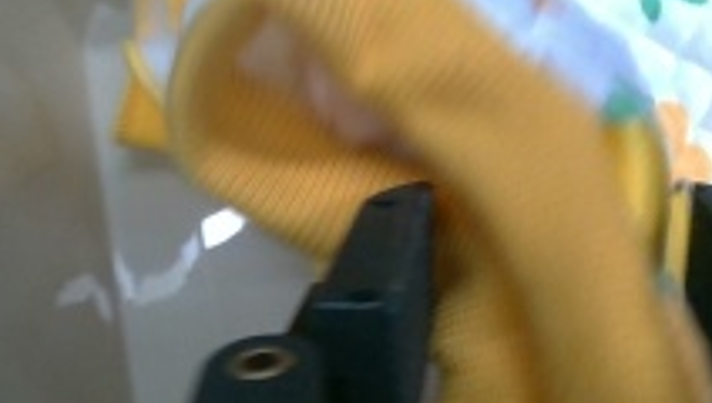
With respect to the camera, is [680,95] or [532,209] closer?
[532,209]

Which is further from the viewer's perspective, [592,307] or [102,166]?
[102,166]

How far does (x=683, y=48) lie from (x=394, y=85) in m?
0.07

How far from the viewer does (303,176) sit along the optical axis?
12.5cm

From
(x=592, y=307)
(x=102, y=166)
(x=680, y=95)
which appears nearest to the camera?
(x=592, y=307)

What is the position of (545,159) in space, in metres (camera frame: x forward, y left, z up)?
(0.095, -0.026, 0.006)

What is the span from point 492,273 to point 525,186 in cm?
1.5

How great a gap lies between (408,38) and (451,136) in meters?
0.02

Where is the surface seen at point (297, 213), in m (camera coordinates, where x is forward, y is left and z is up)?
(0.123, 0.009, -0.002)

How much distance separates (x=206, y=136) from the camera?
12.6 cm

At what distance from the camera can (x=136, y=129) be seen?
18.3 centimetres

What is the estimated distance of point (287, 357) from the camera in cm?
7.2

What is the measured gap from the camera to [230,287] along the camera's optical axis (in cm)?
17.8

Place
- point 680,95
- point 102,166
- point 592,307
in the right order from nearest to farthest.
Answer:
point 592,307, point 680,95, point 102,166

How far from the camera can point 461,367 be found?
0.10 metres

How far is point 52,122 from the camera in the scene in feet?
0.57

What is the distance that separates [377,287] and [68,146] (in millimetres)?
122

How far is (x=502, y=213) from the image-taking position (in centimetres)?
9.6

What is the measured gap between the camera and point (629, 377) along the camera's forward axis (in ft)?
0.27

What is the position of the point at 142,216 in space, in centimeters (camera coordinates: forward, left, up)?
(18.5, 4.9, -0.4)

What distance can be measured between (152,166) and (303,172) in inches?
2.99
